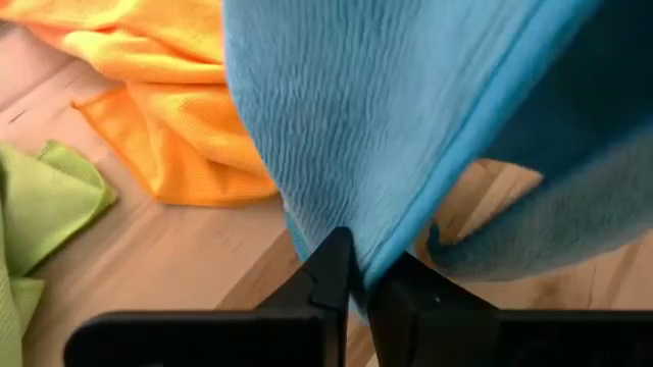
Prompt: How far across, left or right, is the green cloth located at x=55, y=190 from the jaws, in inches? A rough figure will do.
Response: Left: 7 in.

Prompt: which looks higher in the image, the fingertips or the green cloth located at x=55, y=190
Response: The green cloth located at x=55, y=190.

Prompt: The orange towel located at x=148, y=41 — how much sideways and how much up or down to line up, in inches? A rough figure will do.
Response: Left: 5 in, then up: 3 in.

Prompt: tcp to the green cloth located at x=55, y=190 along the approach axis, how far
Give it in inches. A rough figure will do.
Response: 4 in.

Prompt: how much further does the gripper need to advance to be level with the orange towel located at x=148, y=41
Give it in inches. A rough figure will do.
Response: 6 in.

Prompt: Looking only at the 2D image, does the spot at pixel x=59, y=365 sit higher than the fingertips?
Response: No.

